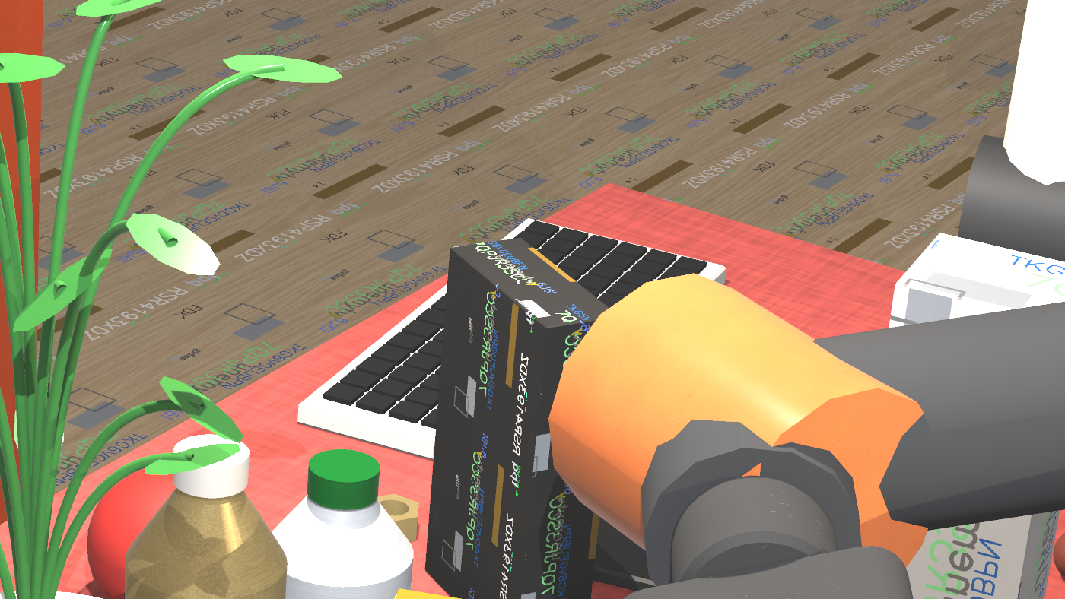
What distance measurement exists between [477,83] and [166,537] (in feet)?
9.78

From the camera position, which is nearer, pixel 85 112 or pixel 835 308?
pixel 835 308

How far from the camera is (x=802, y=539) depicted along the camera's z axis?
3.575 ft

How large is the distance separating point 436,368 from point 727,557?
56.7 cm

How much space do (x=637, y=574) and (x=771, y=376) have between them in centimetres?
33.0

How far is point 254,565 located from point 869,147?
2.92m

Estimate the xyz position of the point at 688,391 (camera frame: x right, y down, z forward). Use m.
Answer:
(0.060, 0.035, 1.163)

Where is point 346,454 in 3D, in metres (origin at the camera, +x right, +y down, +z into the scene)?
(-0.079, 0.065, 1.283)

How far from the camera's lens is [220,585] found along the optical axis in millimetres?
1202

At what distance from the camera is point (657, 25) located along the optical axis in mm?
4450

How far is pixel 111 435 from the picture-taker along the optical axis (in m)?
1.08

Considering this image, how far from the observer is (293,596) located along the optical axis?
49.94 inches

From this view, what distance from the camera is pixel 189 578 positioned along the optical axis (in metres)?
1.20

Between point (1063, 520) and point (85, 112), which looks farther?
point (85, 112)

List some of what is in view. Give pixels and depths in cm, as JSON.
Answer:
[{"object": "box", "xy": [503, 430], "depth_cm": 137.3}]

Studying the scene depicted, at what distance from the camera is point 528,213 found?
3752mm

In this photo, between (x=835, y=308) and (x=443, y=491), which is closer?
(x=443, y=491)

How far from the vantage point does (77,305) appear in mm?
1039
